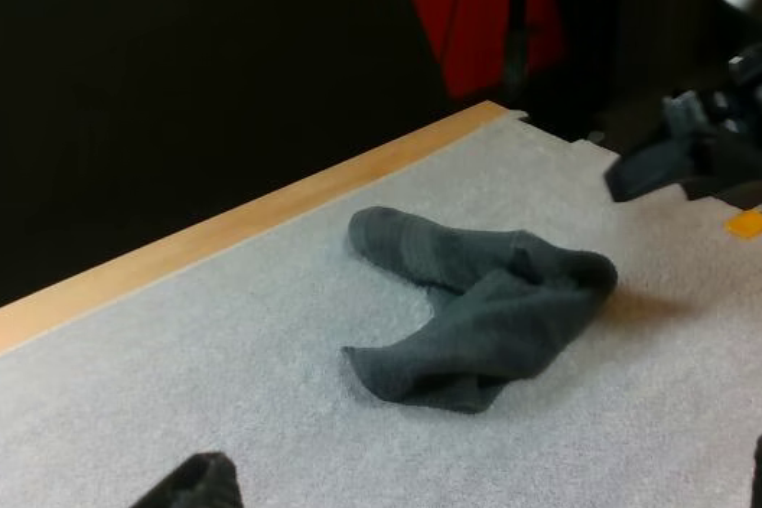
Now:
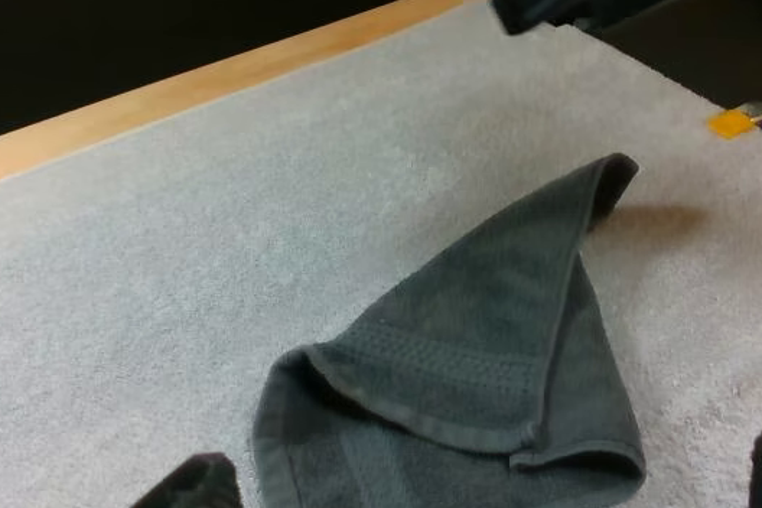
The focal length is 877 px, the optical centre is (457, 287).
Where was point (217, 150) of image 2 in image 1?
[254, 286]
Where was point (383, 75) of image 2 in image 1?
[408, 201]
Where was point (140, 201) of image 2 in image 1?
[183, 340]
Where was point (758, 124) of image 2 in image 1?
out of view
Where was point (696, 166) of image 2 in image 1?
[719, 268]
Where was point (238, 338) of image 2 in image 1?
[281, 471]
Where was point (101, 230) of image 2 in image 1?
[147, 371]
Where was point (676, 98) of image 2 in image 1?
[693, 203]
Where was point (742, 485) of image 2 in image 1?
out of view
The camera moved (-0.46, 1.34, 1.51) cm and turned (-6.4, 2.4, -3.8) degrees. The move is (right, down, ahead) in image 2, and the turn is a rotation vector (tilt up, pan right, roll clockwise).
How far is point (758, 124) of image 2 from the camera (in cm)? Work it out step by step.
Match in image 1: out of view, so can't triangulate
Depth ≈ 72.2 cm
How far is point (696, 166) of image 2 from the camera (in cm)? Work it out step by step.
Match in image 1: (719, 268)
Lens distortion: small
With the camera's turn undone = (719, 268) rotated by (6.4, -2.4, 3.8) degrees = (685, 186)
Parallax in y = 186 - 166 = 20 px
Pixels from centre = 186 - 287 = -101 px
Depth = (focal length × move down - pixels from centre × move ahead) / parallax = (877 × 1.34 - (-101) × 1.51) / 20 = (1175.18 - (-152.51)) / 20 = 1327.69 / 20 = 66.4 cm
